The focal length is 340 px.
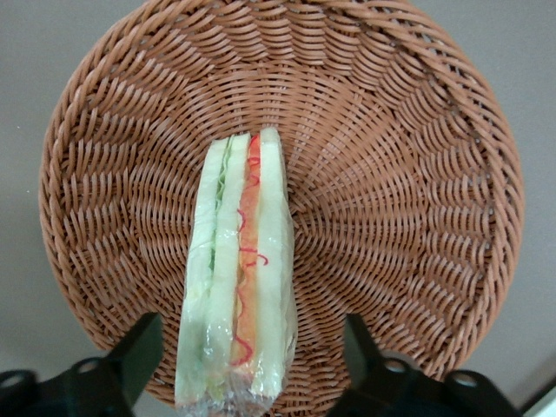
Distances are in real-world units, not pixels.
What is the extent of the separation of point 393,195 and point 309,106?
82 mm

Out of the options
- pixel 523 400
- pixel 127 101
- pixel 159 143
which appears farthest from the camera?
pixel 523 400

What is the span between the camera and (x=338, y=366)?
0.832 feet

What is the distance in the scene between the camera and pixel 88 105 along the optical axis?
20.1cm

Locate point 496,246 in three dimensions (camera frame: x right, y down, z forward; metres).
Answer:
(0.121, 0.019, 0.187)

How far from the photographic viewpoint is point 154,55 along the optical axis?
198 mm

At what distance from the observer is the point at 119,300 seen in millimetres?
249

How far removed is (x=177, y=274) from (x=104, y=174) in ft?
0.298

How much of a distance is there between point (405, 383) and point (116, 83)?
212 mm

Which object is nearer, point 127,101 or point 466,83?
point 466,83

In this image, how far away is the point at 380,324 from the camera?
25.2cm

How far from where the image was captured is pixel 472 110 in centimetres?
17.3

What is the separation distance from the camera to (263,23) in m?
0.193

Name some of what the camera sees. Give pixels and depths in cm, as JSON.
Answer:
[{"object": "sandwich", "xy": [235, 278], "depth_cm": 16.6}]

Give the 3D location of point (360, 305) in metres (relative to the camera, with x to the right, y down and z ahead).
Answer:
(0.061, 0.069, 0.253)

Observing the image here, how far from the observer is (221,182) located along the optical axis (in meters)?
0.198

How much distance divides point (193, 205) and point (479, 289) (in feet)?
0.639

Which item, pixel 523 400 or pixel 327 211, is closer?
pixel 327 211
